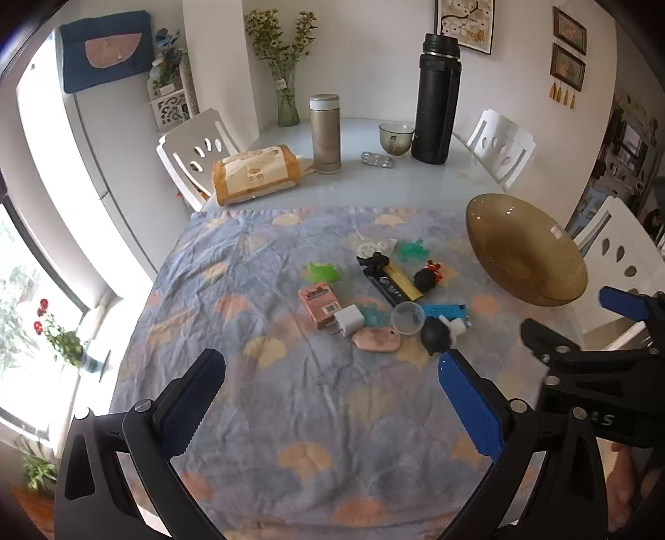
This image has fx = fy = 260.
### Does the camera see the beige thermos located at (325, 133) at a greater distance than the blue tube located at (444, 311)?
Yep

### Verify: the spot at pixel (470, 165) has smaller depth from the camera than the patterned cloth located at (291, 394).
Nope

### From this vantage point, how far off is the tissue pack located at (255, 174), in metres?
0.498 metres

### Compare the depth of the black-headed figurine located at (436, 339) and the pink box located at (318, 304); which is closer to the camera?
The black-headed figurine

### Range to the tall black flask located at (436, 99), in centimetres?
48.9 centimetres

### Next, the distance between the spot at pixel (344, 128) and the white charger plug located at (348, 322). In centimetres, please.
83.4 centimetres

